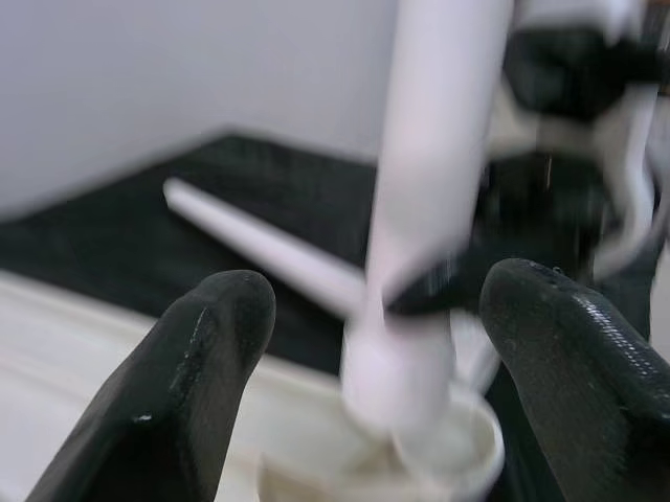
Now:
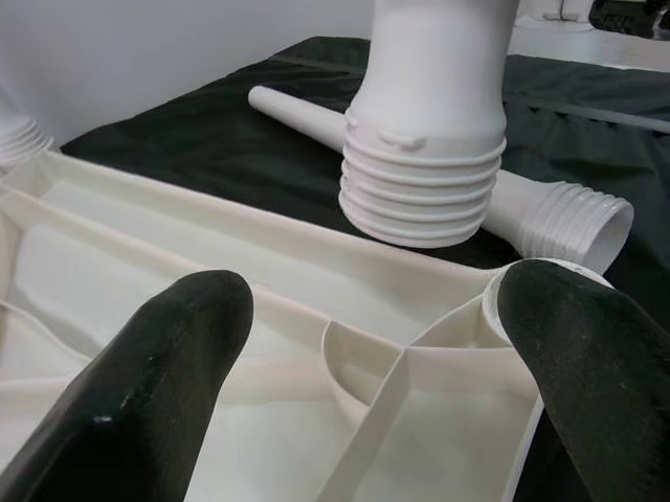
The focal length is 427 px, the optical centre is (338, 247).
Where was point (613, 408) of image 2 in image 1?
on the gripper
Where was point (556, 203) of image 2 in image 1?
hidden
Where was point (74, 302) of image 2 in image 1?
out of view
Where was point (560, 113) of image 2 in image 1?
hidden
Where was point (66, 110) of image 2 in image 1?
out of view
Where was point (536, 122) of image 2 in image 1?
hidden
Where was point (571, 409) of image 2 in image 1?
on the gripper
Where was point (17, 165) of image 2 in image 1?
out of view
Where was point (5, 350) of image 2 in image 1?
out of view
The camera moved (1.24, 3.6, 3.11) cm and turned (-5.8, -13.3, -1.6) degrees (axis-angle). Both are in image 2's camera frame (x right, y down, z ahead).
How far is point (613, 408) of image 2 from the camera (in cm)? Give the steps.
Match in image 1: it moves with the camera, so can't triangulate
Estimated depth ≈ 6.4 cm
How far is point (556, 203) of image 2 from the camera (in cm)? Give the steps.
Match in image 1: hidden, so can't triangulate
Estimated depth ≈ 19.7 cm
